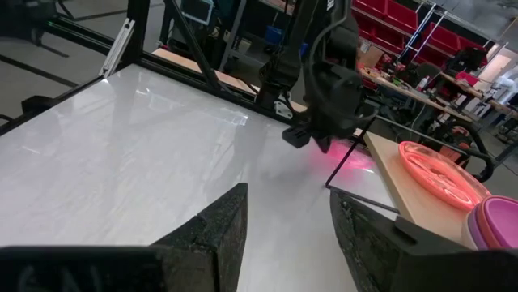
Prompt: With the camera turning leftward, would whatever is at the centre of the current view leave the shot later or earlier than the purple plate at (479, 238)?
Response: later

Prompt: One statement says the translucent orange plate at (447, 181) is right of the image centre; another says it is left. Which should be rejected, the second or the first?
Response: the second

